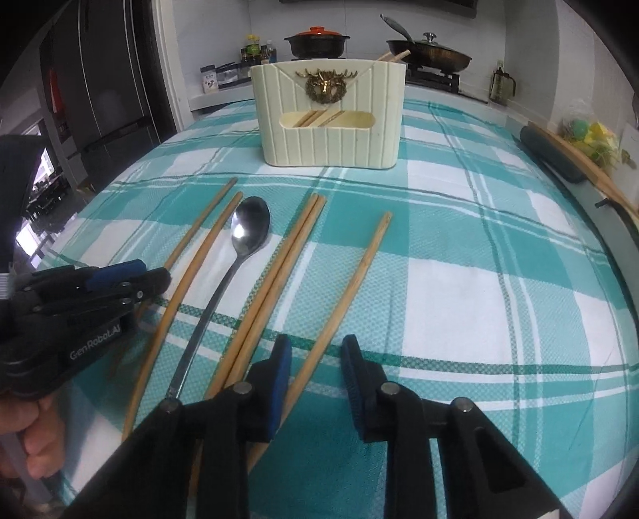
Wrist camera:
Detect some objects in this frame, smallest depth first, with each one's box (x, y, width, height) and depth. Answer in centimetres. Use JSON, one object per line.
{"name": "silver metal spoon", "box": [166, 197, 105, 202], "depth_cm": 16.9}
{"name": "cream utensil holder", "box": [252, 59, 153, 110], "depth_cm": 20.3}

